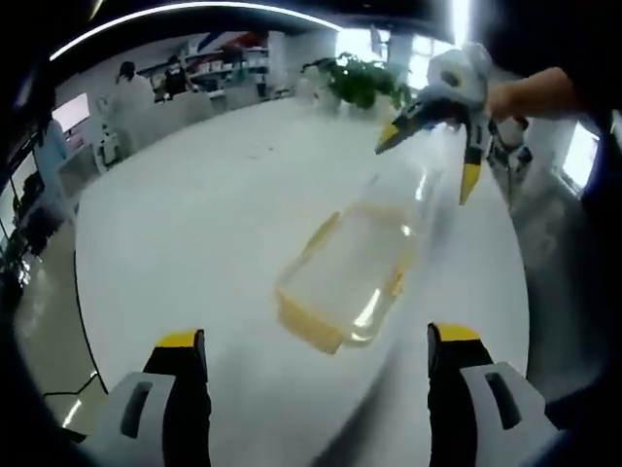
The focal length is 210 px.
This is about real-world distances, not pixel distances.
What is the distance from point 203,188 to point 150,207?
122mm

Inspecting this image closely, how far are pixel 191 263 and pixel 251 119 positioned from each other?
69.7cm

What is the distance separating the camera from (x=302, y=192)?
0.33 m

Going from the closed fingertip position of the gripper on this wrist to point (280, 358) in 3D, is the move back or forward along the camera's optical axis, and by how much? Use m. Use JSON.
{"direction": "forward", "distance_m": 0.033}

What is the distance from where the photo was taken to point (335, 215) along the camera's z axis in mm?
293

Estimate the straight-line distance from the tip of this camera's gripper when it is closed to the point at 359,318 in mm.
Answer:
82

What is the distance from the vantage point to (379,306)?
0.20 m

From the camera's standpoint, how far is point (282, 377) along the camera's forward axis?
145 mm

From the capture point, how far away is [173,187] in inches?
13.64

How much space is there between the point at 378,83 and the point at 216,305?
2.801 ft

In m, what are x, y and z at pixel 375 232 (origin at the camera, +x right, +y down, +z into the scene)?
(0.079, -0.003, 0.270)

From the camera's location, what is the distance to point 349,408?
125 millimetres

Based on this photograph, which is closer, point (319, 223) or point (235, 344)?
point (235, 344)

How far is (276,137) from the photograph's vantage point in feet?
1.73

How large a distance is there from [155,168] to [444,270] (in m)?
0.69

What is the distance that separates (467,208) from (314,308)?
35.9 cm

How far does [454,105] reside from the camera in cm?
18.5

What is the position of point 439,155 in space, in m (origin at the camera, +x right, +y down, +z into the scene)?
(0.386, -0.247, 0.531)

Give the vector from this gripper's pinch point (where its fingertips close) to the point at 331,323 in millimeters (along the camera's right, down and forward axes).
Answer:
(17, 33, 56)

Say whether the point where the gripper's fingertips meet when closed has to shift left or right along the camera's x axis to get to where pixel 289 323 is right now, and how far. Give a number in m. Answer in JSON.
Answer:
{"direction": "left", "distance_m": 0.024}

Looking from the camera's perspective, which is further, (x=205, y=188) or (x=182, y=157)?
(x=182, y=157)

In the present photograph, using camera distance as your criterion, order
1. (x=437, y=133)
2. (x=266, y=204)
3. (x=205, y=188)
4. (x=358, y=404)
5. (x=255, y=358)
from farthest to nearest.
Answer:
(x=437, y=133), (x=205, y=188), (x=266, y=204), (x=255, y=358), (x=358, y=404)

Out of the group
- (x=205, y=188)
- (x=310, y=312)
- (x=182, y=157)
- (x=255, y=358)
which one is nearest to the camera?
(x=255, y=358)

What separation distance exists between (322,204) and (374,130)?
1.578ft

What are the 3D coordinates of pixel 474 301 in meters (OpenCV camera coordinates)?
(0.199, 0.085, 0.194)

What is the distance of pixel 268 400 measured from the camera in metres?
0.13

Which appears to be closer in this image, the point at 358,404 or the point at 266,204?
the point at 358,404
